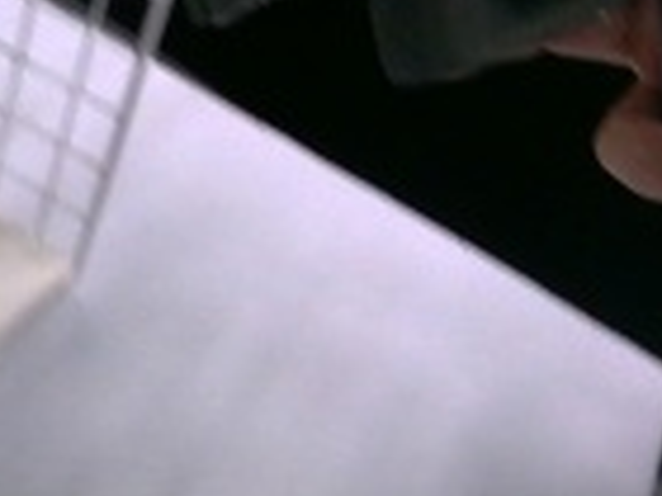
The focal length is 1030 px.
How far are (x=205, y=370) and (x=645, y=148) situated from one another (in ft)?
0.720

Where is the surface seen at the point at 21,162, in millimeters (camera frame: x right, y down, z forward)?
(-143, -39, 459)

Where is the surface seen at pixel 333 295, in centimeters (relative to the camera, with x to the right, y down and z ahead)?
(-0.1, 2.2, 48.6)

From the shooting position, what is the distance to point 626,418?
0.506m

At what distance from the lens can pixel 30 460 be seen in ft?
1.149

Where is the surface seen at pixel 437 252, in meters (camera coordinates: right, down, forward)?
(0.052, 0.003, 0.546)

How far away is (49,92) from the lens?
512 mm

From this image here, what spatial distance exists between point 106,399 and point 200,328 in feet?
0.206

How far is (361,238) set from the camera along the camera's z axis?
529 millimetres

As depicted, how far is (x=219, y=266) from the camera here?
46.9 cm

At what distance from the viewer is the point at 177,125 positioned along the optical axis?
1.771 ft

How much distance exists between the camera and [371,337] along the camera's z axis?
474mm

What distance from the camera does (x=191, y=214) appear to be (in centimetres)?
48.8

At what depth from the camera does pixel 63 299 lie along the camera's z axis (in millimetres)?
414

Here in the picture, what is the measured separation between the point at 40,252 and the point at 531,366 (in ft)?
0.784
